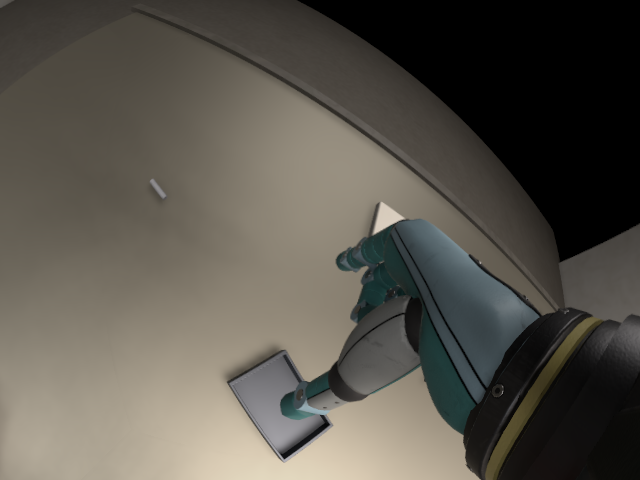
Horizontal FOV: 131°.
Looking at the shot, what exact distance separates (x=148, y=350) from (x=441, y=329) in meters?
0.401

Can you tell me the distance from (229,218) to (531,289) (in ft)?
4.171

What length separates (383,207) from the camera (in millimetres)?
647

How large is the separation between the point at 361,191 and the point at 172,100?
493 millimetres

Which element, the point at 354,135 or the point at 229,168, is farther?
the point at 354,135

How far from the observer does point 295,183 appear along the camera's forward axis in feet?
1.889

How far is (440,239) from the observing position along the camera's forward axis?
0.366ft

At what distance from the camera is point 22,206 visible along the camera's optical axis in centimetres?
27.9

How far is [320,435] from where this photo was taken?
14.64 inches

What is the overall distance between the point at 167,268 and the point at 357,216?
0.410 meters

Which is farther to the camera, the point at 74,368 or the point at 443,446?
the point at 443,446

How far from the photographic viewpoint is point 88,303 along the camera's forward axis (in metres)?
0.304

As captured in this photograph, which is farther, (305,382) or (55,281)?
(55,281)

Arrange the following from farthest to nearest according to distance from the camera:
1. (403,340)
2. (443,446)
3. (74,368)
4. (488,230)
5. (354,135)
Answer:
(488,230) → (354,135) → (443,446) → (74,368) → (403,340)

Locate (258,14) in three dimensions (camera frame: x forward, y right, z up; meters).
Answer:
(2.359, -0.686, 2.514)

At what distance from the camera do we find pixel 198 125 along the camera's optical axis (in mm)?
514

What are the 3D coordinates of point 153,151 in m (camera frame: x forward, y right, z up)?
(0.445, -0.313, 0.167)

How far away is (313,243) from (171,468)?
18.37 inches

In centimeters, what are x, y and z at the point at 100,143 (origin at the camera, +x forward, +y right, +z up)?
(39.2, -41.4, 18.2)

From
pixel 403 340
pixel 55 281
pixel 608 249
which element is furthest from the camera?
pixel 608 249

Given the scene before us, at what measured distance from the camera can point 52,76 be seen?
1.185ft

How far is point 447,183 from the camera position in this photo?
2.587 metres

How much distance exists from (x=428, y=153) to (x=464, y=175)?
2.114ft
